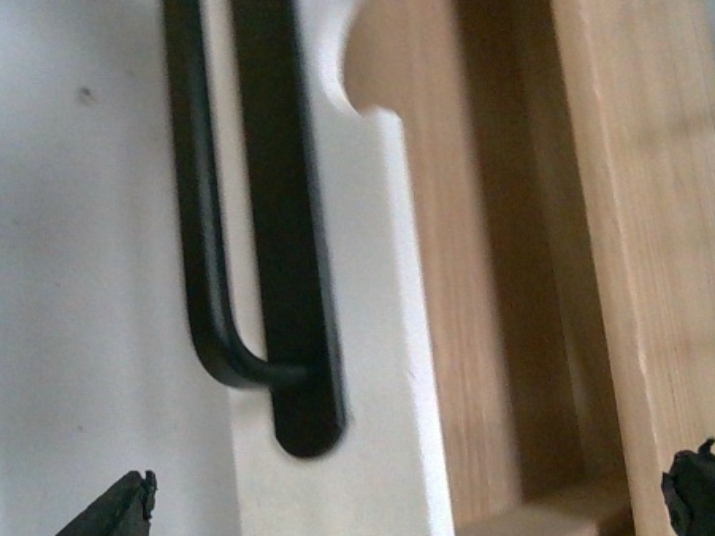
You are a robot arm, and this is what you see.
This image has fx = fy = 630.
Input: As seen in the picture, which way should the gripper move horizontally to make room between itself and the drawer at 547,305? Format: JSON
Output: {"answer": "left"}
Input: Pick the handle at 302,373 as your reference: is the drawer at 547,305 to the left or to the right in the frame? Format: JSON
Output: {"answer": "right"}
Input: The drawer at 547,305 stays put; to reach it, must the handle at 302,373 move farther from the camera or closer to it? Format: JSON
Output: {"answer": "farther"}
